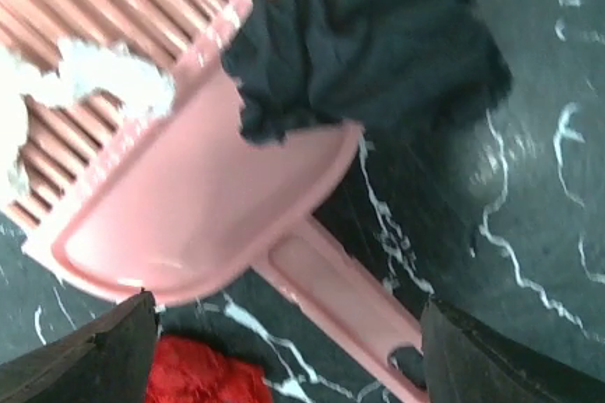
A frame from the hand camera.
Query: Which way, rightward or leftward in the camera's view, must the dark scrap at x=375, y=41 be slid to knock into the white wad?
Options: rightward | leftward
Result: leftward
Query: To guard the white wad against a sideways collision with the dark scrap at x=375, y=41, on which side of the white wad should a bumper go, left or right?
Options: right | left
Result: right
